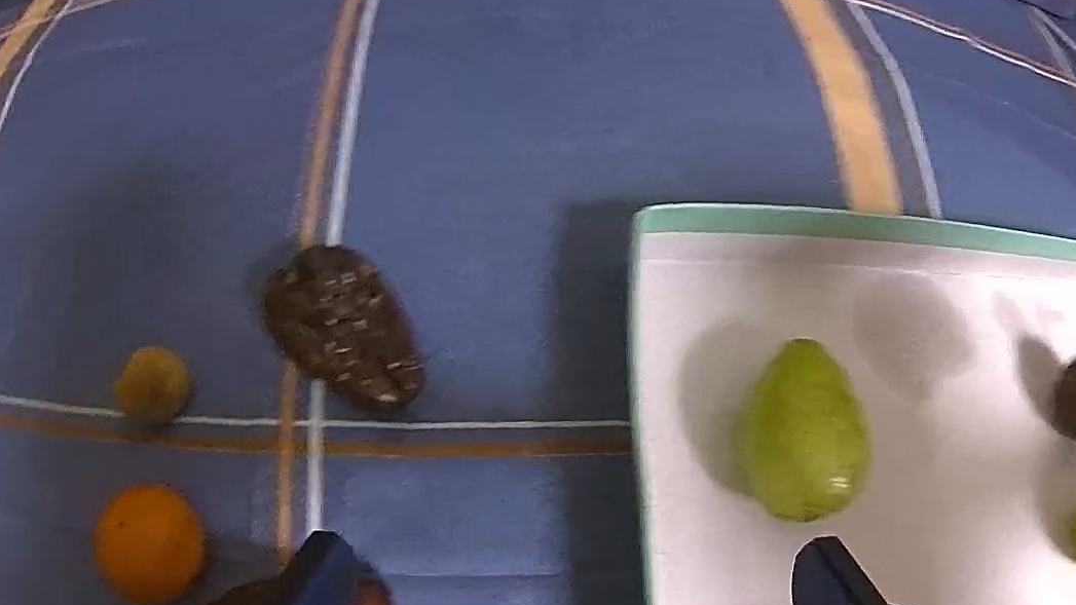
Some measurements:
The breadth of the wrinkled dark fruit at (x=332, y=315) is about 0.034 m.
